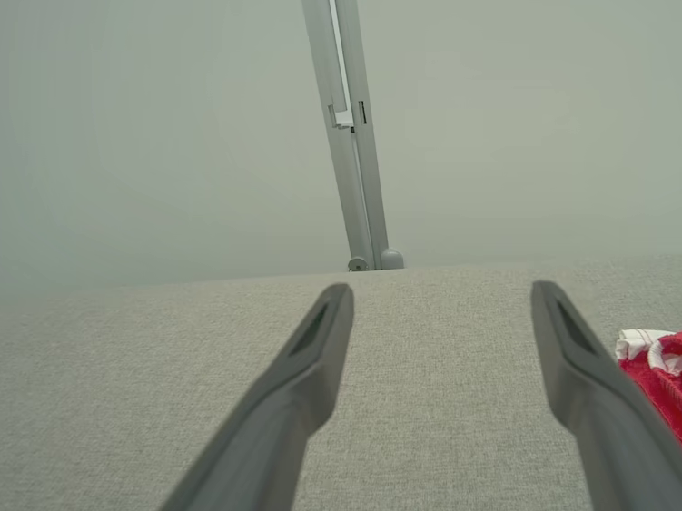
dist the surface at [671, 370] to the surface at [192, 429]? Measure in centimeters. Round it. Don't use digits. Thirty-two centimetres
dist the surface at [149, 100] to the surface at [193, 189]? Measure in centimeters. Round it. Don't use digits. Fifteen centimetres
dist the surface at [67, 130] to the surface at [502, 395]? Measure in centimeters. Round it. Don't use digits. Eighty-two centimetres
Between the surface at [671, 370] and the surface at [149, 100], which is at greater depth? The surface at [149, 100]
